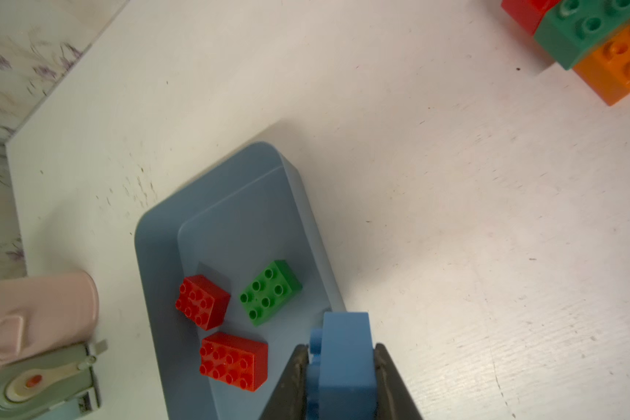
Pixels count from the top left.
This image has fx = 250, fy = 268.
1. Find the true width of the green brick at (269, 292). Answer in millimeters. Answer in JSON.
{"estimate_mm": 34}
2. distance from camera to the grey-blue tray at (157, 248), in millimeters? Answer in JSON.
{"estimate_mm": 268}
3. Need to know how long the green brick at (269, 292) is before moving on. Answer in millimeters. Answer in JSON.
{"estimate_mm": 53}
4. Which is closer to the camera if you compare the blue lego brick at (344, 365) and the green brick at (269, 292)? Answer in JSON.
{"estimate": "blue lego brick"}
